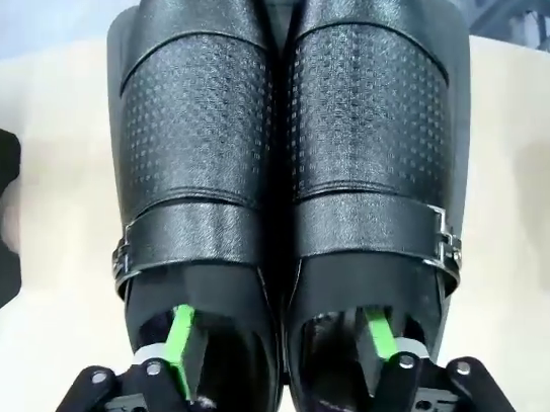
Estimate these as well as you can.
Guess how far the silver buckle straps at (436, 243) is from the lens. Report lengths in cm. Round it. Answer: approx. 12 cm
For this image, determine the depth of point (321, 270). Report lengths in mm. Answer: approx. 119 mm
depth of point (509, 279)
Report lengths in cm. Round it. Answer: approx. 29 cm
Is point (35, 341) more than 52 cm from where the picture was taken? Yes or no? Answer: no
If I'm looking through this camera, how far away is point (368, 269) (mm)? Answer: approx. 112 mm
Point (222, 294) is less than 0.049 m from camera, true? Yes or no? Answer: no
